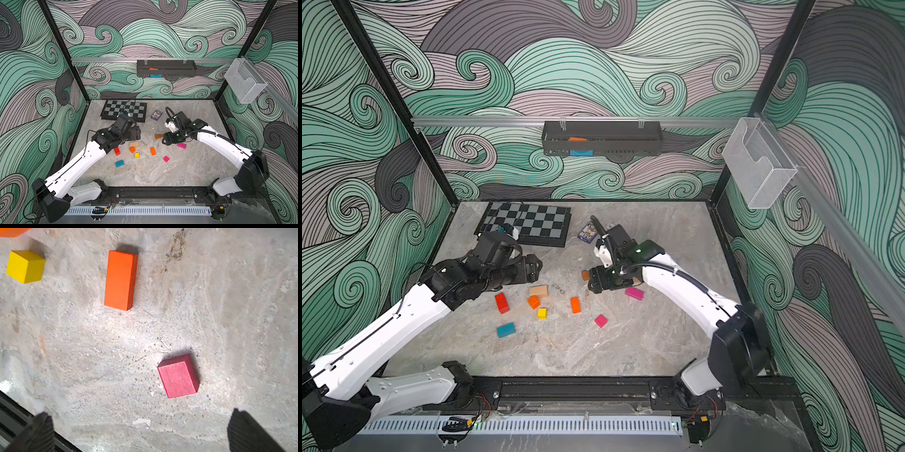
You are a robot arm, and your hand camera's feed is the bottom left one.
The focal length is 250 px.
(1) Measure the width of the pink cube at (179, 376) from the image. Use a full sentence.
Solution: The pink cube at (179, 376) measures 3.2 centimetres across.
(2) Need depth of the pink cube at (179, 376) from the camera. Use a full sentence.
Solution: In camera coordinates, the pink cube at (179, 376) has a depth of 22.6 centimetres.
